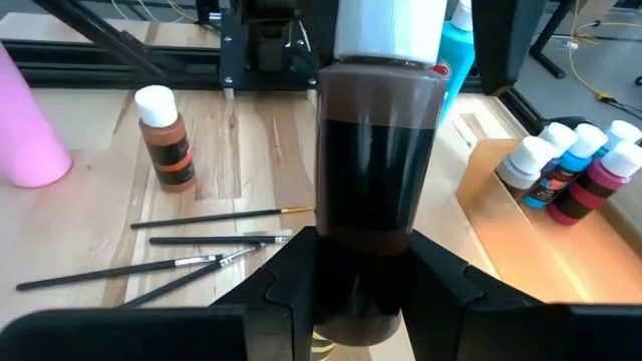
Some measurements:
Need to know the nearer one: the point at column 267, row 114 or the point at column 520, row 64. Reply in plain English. The point at column 520, row 64 sits closer.
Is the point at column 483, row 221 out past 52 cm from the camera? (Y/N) N.
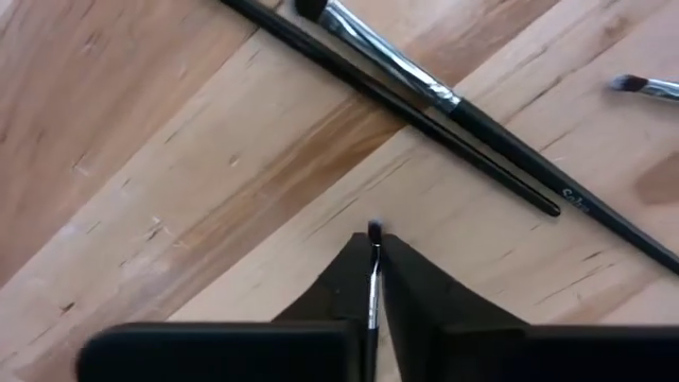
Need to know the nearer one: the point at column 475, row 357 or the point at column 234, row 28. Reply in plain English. The point at column 475, row 357 sits closer.
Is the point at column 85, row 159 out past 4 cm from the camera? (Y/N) Y.
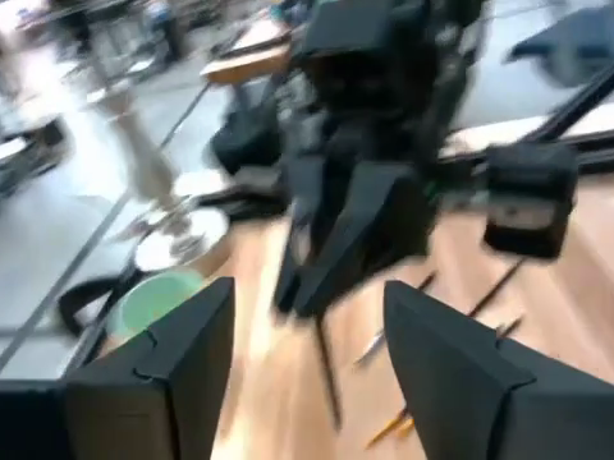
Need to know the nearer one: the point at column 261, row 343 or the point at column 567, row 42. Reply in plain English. The point at column 261, row 343 sits closer.
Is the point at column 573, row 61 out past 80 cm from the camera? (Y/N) Y.
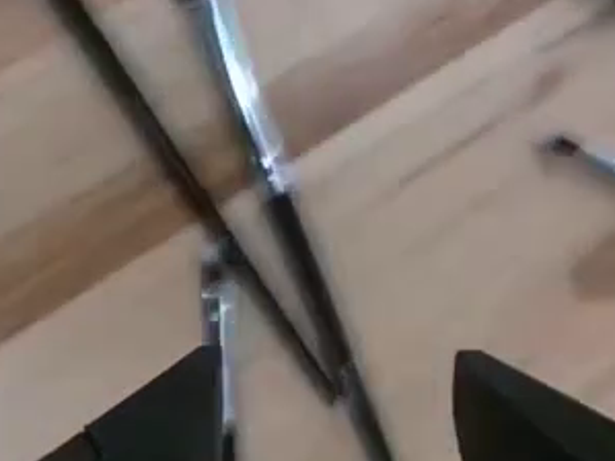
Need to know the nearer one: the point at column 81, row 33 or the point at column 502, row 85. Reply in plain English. The point at column 81, row 33 sits closer.
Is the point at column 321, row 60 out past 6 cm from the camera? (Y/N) Y.
